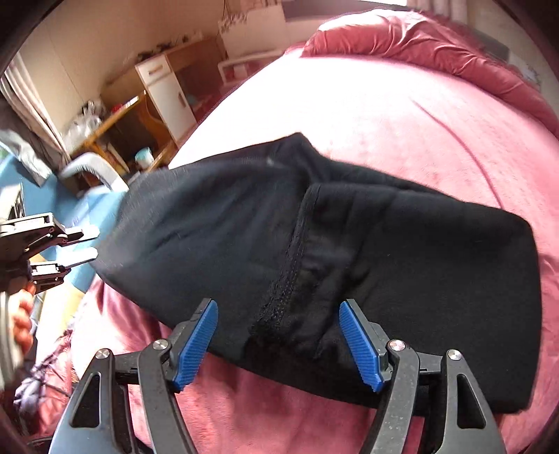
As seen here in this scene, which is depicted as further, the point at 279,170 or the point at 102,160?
the point at 102,160

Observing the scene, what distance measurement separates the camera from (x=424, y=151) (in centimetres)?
19.6

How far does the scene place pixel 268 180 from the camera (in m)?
0.207

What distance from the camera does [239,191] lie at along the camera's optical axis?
0.685 feet

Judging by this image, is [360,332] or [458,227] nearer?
[360,332]

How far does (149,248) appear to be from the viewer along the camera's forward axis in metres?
0.200

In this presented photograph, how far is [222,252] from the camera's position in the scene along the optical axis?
0.178 m

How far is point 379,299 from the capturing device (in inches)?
5.36

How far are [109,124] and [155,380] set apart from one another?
1.230 meters

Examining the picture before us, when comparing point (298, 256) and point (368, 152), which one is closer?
point (298, 256)

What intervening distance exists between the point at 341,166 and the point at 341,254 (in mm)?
93

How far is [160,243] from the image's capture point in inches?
7.86

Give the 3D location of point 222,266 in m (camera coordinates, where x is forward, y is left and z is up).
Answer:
(0.171, 0.044, -0.018)

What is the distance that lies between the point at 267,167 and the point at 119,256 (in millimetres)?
197

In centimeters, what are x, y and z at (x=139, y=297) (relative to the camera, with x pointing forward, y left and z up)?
(16.7, 12.8, -4.9)

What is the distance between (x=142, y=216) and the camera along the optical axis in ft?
0.751

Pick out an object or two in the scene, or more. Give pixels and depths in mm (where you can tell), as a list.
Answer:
- white cabinet (164, 94): 998 mm
- black pants (314, 251): 162 mm
- rumpled red quilt (436, 45)
- wooden desk (115, 119): 742 mm

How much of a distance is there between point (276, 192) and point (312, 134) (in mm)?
117
